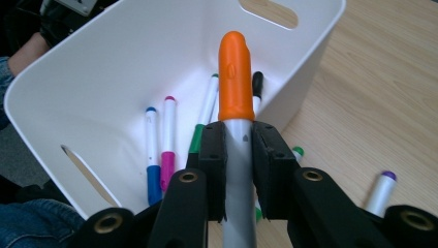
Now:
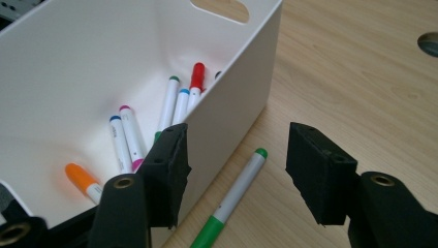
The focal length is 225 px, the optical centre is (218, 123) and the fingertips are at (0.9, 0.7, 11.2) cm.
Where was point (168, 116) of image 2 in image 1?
[209, 109]
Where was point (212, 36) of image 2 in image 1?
[256, 38]
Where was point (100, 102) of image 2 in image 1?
[144, 93]
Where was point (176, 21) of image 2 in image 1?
[223, 21]
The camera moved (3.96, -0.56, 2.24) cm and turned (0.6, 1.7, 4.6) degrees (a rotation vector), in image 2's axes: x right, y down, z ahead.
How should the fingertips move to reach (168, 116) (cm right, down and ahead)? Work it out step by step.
In image 1: (209, 109)
Lens distortion: small
Corrected for the turn = (209, 109) rotated by (-0.6, -1.7, -4.6) degrees = (201, 112)
Disparity in x = 201 − 168 = 33 px
Pixels from centre = 201 − 218 = -17 px
Depth = (focal length × move right − pixels from centre × move ahead) ÷ disparity = (225 × 3.96 − (-17) × 2.24) ÷ 33 = (891 − (-38.08)) ÷ 33 = 929.08 ÷ 33 = 28.2 cm
Right of the camera = (x − centre x) × depth ÷ focal length = (168 − 218) × 28.2 ÷ 225 = -6.3 cm
Down from the camera = (y − centre y) × depth ÷ focal length = (116 − 123) × 28.2 ÷ 225 = -0.9 cm
From the fingertips = (right, down, depth) − fingertips = (-6.3, -0.9, 28.2) − (0.9, 0.7, 11.2) = (-7.2, -1.6, 17.0) cm
Is that point where the fingertips would close? no
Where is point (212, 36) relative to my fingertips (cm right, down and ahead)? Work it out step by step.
In image 1: (256, 38)
Lens distortion: small
Corrected for the turn = (256, 38) rotated by (-0.6, -1.7, -4.6) degrees = (242, 39)
Disparity in x = 242 − 212 = 30 px
Pixels from centre = 242 − 218 = 24 px
Depth = (focal length × move right − pixels from centre × move ahead) ÷ disparity = (225 × 3.96 − 24 × 2.24) ÷ 30 = (891 − 53.76) ÷ 30 = 837.24 ÷ 30 = 27.9 cm
Right of the camera = (x − centre x) × depth ÷ focal length = (212 − 218) × 27.9 ÷ 225 = -0.7 cm
Down from the camera = (y − centre y) × depth ÷ focal length = (36 − 123) × 27.9 ÷ 225 = -10.8 cm
From the fingertips = (right, down, depth) − fingertips = (-0.7, -10.8, 27.9) − (0.9, 0.7, 11.2) = (-1.6, -11.5, 16.7) cm
Is that point where the fingertips would close? no
